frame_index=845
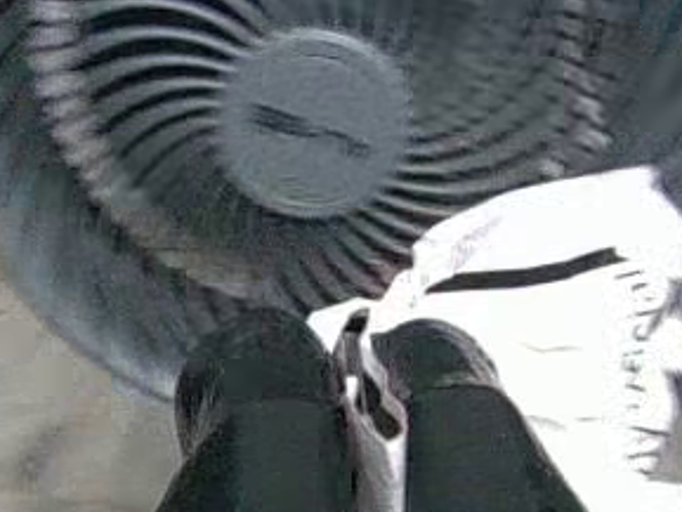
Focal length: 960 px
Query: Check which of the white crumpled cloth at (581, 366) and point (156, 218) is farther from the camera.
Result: Point (156, 218).
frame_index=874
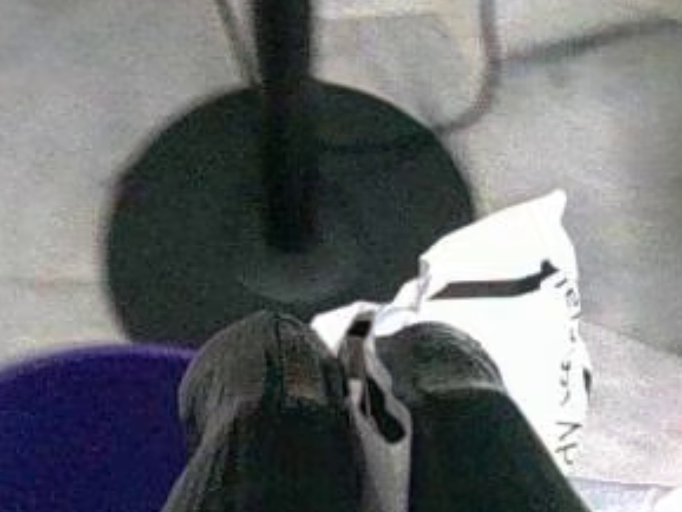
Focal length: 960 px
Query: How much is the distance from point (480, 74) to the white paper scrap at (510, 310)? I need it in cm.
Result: 71.0 cm.
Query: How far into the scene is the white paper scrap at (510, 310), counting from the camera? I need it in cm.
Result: 11.5 cm.
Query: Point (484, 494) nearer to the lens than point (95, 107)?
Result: Yes.
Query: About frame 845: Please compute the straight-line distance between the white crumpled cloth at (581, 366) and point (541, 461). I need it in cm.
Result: 4.7 cm.
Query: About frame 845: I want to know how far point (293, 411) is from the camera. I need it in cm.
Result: 7.2 cm.
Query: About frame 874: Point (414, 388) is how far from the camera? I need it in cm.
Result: 7.6 cm.
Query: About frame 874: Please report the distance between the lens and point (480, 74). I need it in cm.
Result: 80.3 cm.
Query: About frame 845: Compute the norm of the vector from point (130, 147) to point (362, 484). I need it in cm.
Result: 25.7 cm.
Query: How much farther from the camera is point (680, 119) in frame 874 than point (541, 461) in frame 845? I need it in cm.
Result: 73.3 cm.
